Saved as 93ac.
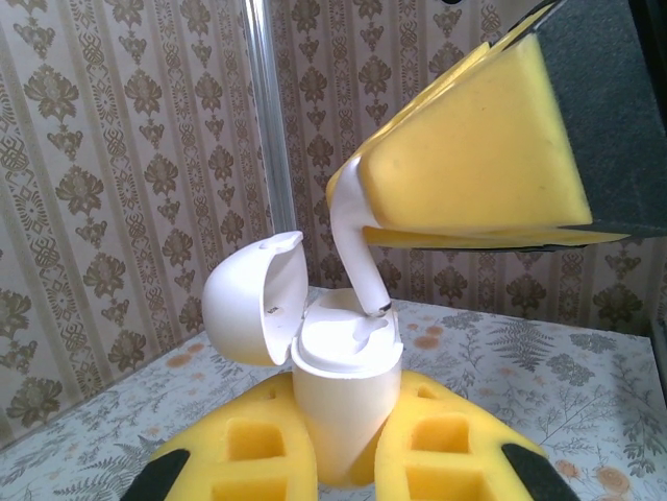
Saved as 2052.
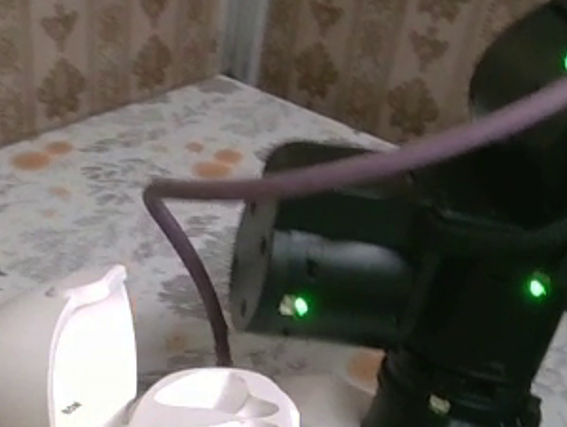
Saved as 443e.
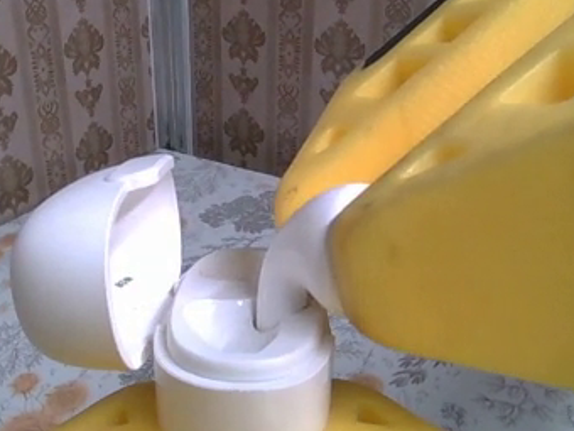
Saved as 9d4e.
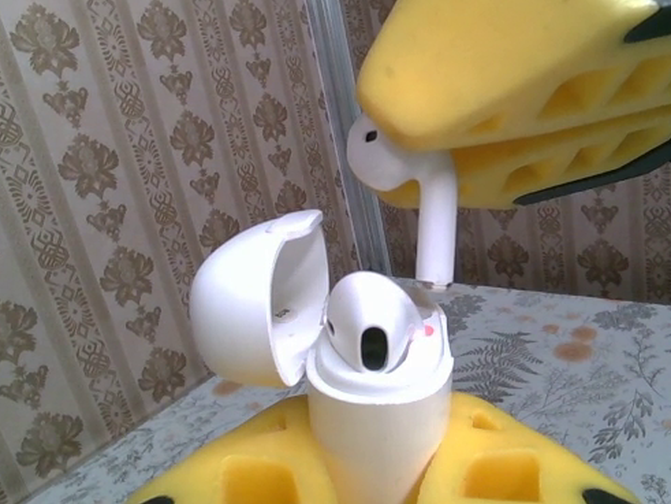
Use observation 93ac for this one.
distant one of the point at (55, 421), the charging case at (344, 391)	The point at (55, 421).
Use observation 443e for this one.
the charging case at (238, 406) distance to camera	0.067 m.
